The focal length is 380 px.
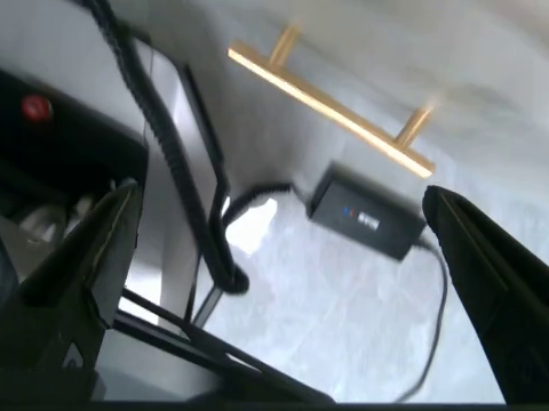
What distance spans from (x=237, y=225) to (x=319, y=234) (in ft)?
0.535

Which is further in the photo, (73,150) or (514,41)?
(73,150)

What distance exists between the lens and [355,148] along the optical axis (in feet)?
2.209

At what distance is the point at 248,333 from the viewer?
0.843 meters

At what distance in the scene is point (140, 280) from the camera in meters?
0.502

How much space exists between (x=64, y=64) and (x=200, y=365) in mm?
367

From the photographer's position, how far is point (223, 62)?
24.54 inches

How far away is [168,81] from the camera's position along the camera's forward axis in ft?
1.325

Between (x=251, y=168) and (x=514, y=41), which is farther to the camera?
(x=251, y=168)

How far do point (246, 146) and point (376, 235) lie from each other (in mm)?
303

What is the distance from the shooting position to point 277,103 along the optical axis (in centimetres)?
64.2

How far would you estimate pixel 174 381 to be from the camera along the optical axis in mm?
266

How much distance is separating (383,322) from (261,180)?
0.453 meters

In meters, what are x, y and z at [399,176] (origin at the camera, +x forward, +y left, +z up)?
(0.698, -0.230, 0.054)

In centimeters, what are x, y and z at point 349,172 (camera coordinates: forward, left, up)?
(68.7, -13.6, 6.0)

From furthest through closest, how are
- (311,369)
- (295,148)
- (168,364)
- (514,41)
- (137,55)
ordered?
(311,369) > (295,148) > (137,55) > (168,364) > (514,41)

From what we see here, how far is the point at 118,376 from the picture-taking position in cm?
26.6
